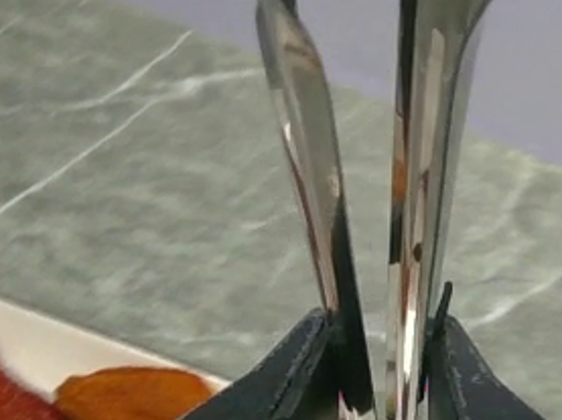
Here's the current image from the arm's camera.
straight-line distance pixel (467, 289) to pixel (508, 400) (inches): 13.2
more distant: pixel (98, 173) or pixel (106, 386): pixel (98, 173)
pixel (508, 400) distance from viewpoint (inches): 3.8
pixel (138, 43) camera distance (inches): 19.8
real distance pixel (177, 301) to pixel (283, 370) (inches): 11.8
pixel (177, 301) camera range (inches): 15.9
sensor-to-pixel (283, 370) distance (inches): 4.3
